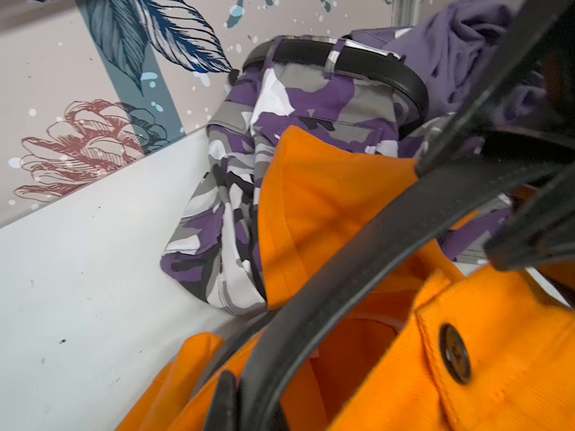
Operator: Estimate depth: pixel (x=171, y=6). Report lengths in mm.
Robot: Approximately 504 millimetres
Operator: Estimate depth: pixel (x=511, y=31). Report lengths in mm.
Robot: Approximately 136 millimetres
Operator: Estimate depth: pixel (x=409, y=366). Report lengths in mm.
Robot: Approximately 138 millimetres
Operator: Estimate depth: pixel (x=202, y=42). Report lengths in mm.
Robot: Approximately 565 millimetres
